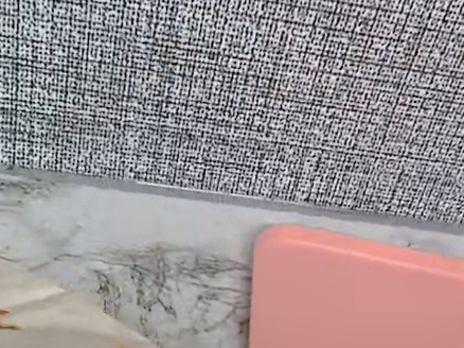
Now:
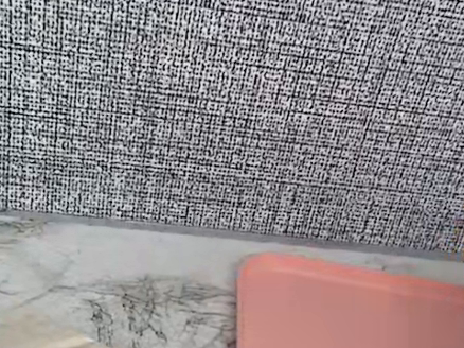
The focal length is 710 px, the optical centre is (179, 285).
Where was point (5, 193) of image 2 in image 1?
[12, 150]
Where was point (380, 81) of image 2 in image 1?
[418, 41]
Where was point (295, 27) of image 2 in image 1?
out of view
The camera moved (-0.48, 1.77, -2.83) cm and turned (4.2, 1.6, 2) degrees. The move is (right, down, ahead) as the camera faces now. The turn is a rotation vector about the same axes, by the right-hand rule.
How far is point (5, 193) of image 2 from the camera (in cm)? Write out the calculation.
In image 1: (12, 150)
Lens distortion: small, but non-square pixels can throw off triangulation
Depth by eye ≈ 58.3 cm
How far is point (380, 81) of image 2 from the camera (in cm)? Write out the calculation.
In image 1: (418, 41)
Lens distortion: small, but non-square pixels can throw off triangulation
Depth by eye ≈ 55.5 cm
